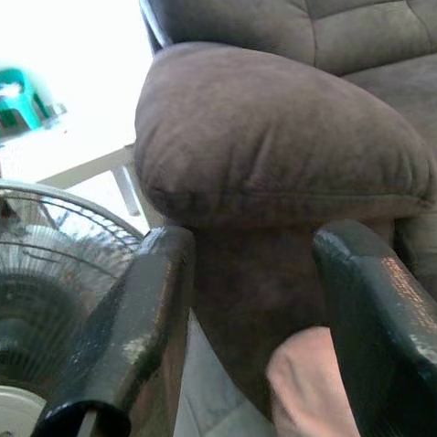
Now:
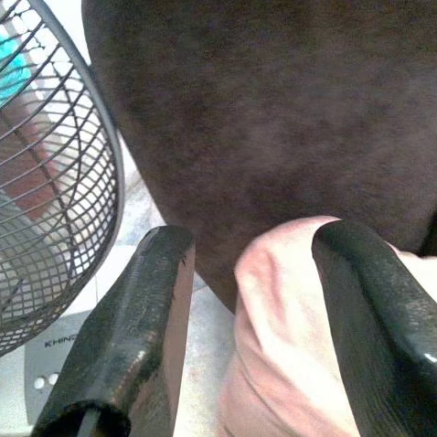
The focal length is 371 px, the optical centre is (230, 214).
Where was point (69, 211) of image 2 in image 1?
hidden
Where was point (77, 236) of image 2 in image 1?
hidden
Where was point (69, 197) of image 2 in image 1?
hidden
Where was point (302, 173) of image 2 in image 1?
[294, 303]
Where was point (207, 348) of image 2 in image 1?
out of view
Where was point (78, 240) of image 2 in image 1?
hidden
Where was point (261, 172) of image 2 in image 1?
[271, 307]
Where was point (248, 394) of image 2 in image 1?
out of view
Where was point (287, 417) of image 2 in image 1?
out of view
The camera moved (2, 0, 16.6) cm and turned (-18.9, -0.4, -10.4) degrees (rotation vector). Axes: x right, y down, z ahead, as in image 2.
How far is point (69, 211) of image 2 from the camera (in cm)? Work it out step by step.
In image 1: hidden, so can't triangulate
Estimated depth ≈ 24.9 cm
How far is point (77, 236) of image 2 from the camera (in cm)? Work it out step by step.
In image 1: hidden, so can't triangulate
Estimated depth ≈ 26.2 cm
